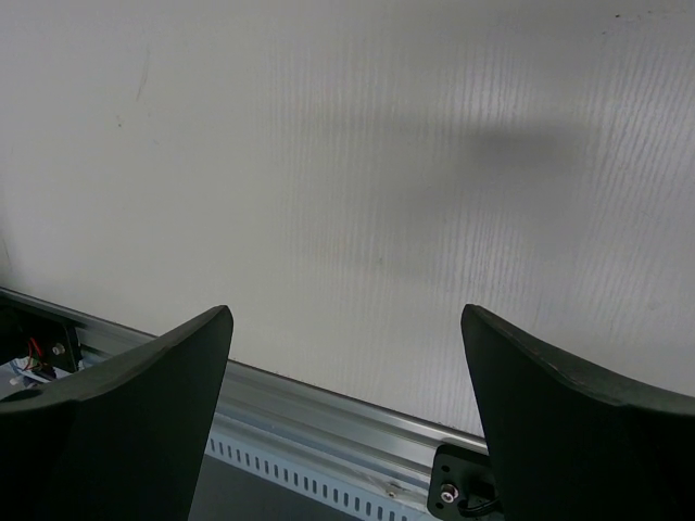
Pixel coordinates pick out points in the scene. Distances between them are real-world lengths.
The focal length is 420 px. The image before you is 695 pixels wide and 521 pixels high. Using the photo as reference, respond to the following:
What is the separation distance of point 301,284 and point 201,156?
0.124m

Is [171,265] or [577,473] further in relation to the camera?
[171,265]

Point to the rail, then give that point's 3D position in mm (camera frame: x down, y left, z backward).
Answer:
(326, 418), at (130, 19, -362)

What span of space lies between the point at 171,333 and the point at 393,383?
0.765 ft

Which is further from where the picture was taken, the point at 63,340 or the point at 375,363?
the point at 63,340

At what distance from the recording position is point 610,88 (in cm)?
20.8

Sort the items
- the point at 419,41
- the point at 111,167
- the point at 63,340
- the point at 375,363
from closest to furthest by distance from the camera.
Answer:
the point at 419,41 → the point at 375,363 → the point at 111,167 → the point at 63,340

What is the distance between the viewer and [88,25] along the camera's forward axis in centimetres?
32.5

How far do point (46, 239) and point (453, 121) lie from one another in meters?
0.430

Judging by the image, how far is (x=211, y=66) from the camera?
29.4 centimetres

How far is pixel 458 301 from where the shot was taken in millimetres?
278

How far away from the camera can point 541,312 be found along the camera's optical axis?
25.8 centimetres

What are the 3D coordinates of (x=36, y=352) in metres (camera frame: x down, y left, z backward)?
(0.102, 0.370, -0.496)

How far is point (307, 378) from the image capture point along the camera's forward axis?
35.6 cm

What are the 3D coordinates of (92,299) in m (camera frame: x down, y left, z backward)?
(0.035, 0.269, -0.442)

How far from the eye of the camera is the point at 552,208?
0.237 metres

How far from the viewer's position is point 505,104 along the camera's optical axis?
0.229m

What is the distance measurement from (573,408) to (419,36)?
0.724ft
